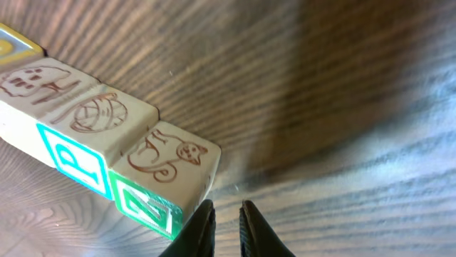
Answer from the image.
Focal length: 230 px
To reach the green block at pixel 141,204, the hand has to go left.
